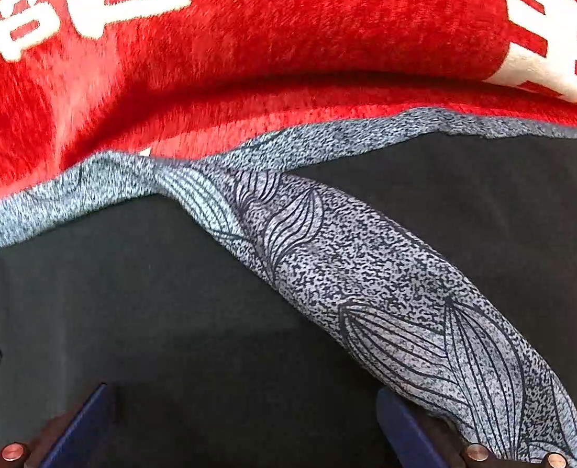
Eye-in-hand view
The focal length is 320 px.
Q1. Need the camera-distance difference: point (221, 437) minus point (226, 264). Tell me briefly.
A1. Close to -1.6in.

